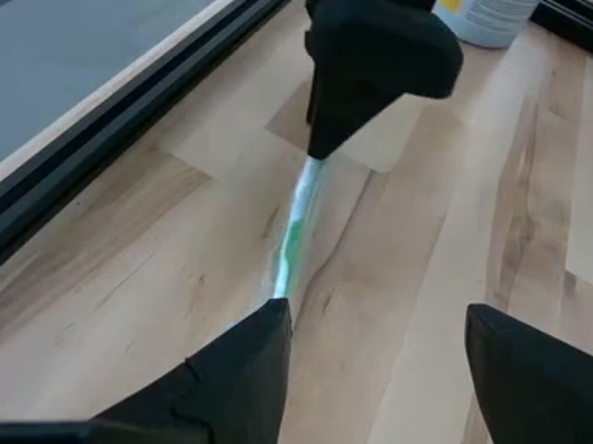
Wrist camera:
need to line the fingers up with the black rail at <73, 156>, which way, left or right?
Left.
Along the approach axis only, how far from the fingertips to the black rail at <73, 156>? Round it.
6 inches.
